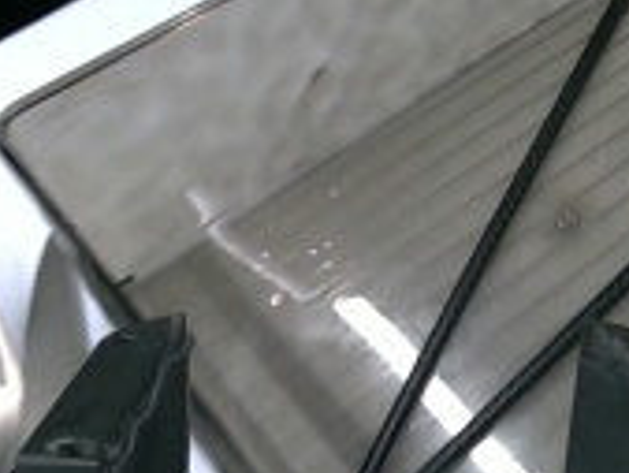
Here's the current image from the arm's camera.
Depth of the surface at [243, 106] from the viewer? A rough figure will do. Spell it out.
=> twenty-five centimetres
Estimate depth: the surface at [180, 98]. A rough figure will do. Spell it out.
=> twenty-three centimetres
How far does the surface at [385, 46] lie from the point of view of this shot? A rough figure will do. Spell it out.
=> twenty-seven centimetres
